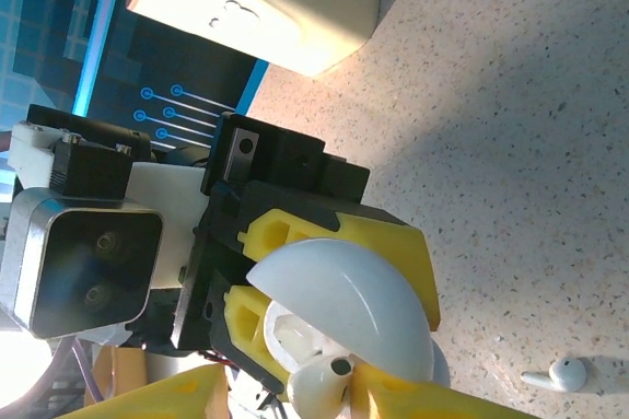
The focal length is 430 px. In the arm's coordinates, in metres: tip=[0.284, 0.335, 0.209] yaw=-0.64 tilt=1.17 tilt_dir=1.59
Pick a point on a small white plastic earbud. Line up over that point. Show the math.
Small white plastic earbud: at (567, 372)
Spot straight below the gripper: (292, 385)
Offset right in the image ≈ -0.025 m, ignoring height (the point only appears right of the landing spot because of the viewpoint)
Offset up in the image ≈ 0.005 m
Image right, in the arm's axes = (cos(yaw), sin(yaw)) = (cos(-0.64), sin(-0.64)) = (0.802, -0.597)
Image up, in the arm's axes = (-sin(yaw), cos(yaw)) = (0.597, 0.802)
Move = offset right · image right + offset up · image up = -0.025 · (0.802, -0.597) + 0.005 · (0.597, 0.802) = (-0.017, 0.019) m
New position = tip + move = (0.284, 0.335) + (-0.017, 0.019) = (0.267, 0.354) m
Distance to move = √((-0.017)² + 0.019²) = 0.025 m
Lined up before moving (within 0.02 m)? 0.025 ≥ 0.02, so no
